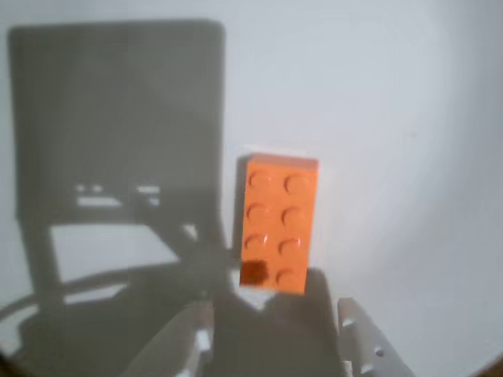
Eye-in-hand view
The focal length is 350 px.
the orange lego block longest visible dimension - 3.9 cm
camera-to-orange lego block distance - 10.2 cm
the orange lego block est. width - 2.0 cm
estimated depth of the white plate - 10.2 cm
